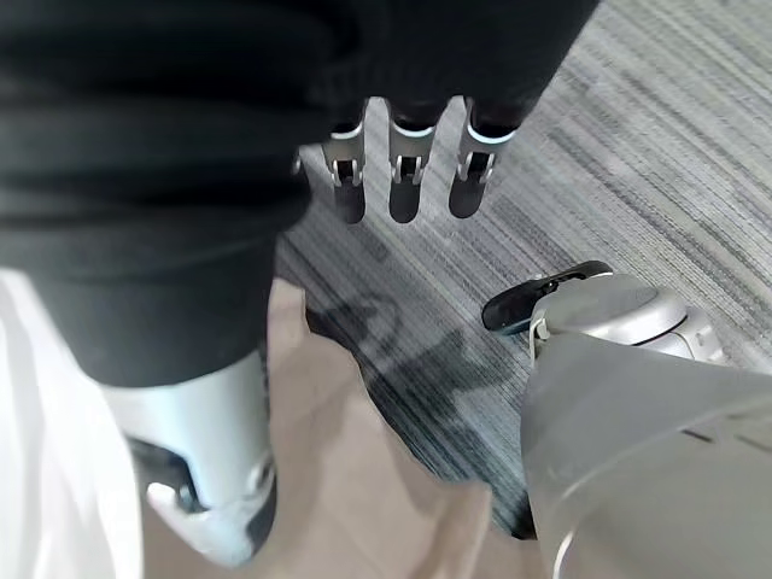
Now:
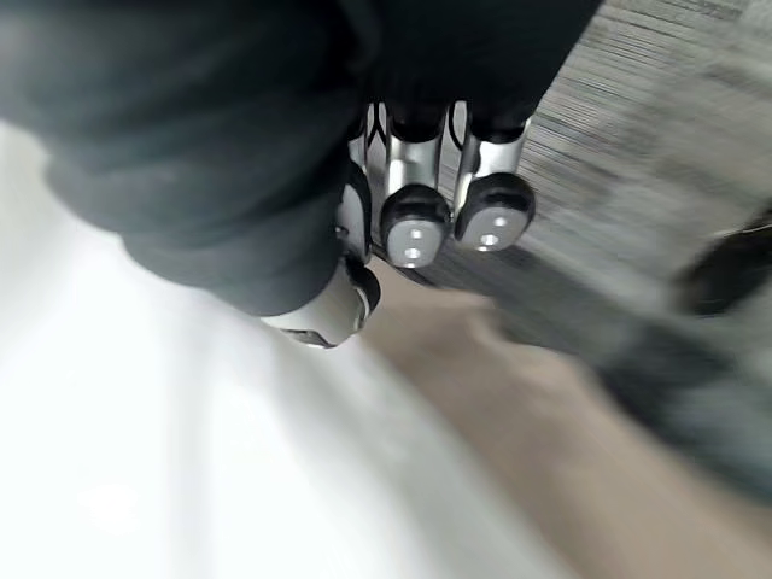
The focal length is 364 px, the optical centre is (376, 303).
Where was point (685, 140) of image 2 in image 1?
[555, 225]
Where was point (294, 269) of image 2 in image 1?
on the gripper
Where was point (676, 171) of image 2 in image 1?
[540, 249]
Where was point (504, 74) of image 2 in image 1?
on the gripper
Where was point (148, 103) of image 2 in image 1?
on the gripper
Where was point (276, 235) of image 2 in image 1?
on the gripper
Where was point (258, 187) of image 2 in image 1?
on the gripper
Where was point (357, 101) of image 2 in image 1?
on the gripper
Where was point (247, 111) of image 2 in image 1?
on the gripper
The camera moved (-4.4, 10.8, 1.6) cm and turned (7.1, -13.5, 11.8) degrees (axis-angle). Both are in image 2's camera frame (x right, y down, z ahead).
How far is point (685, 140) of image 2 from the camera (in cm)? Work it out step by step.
Match in image 1: (555, 225)
Lens distortion: small
Corrected for the turn = (555, 225) rotated by (-7.1, 13.5, -11.8) degrees = (651, 214)
Shift in y = 214 − 140 = 74 px
Pixels from centre = 214 − 303 = -89 px
Depth = (focal length × move down − pixels from centre × move ahead) / shift = (364 × 10.8 − (-89) × 1.6) / 74 = (3931.2 − (-142.4)) / 74 = 4073.6 / 74 = 55.0 cm
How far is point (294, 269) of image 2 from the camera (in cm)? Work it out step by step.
Match in image 1: it moves with the camera, so can't triangulate
Estimated depth ≈ 8.3 cm
